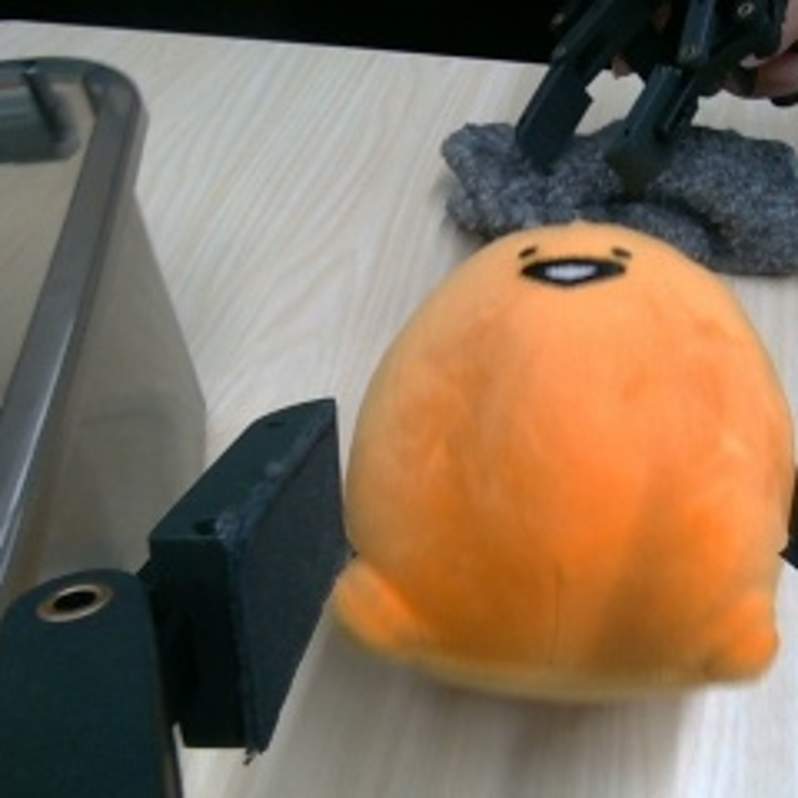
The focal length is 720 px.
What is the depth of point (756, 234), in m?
0.328
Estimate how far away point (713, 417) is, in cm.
17.7
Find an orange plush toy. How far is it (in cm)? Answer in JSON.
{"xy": [570, 457], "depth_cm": 16.4}
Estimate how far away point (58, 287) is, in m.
0.149
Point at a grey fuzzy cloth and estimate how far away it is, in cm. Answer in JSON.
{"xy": [726, 204], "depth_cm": 32.4}
